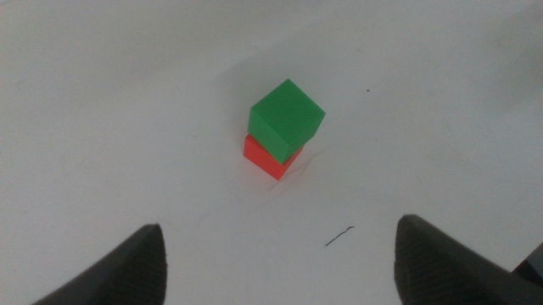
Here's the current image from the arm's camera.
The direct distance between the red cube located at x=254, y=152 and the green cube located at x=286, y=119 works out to eight centimetres.
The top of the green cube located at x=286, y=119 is eleven centimetres above the table.
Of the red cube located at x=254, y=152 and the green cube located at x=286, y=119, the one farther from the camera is the red cube.
